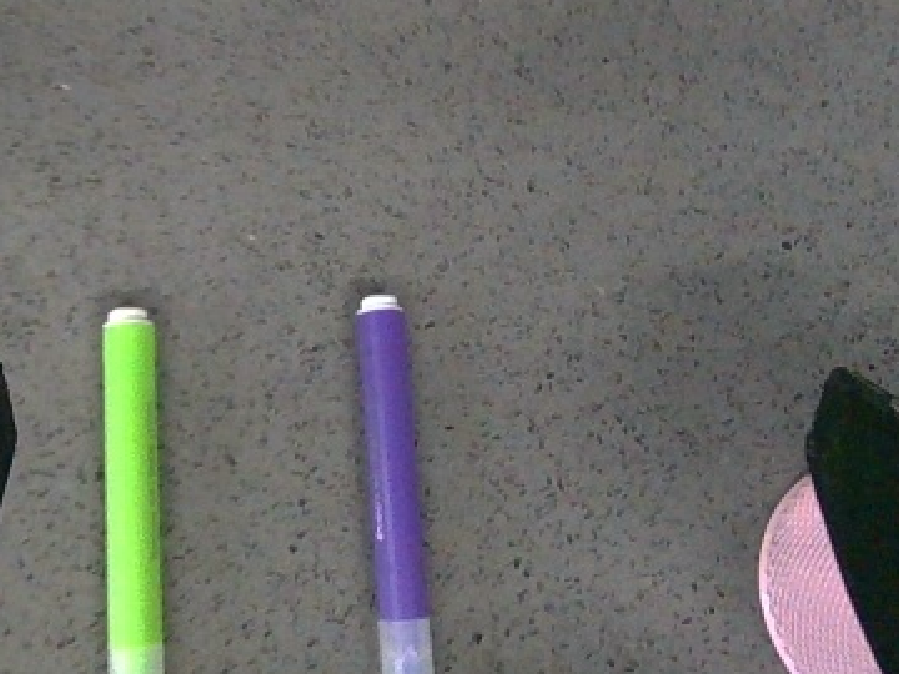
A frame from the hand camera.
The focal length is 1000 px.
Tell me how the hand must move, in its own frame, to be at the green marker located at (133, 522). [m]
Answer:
To land the fingertips on the green marker located at (133, 522), translate the gripper 0.062 m to the left, 0.158 m down and 0.127 m forward.
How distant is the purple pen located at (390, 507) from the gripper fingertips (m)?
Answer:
The separation between the fingertips and the purple pen located at (390, 507) measures 0.214 m.
